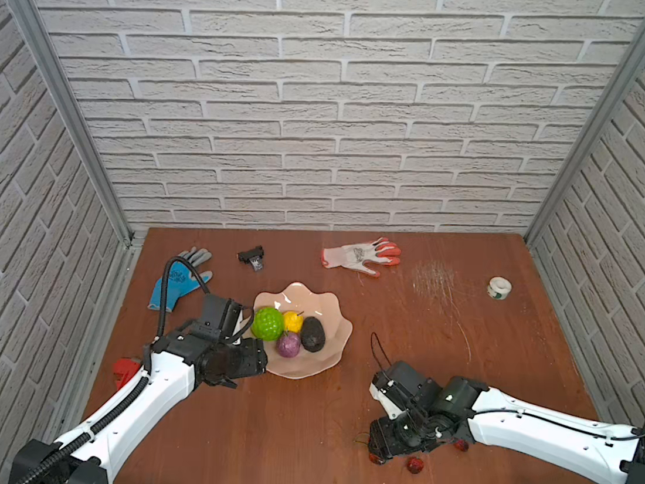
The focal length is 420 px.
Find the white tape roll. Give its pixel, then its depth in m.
(499, 288), 1.102 m
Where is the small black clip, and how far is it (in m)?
(255, 257), 1.165 m
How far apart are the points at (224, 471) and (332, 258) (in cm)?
61.1
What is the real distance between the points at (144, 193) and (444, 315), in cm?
86.6
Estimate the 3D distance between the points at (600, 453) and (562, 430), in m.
0.04
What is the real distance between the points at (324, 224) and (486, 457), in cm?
73.8
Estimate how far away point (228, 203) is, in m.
1.20
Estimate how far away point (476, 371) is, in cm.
98.1
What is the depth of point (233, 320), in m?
0.69
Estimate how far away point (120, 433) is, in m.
0.46
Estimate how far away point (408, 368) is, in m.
0.67
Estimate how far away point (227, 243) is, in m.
1.23
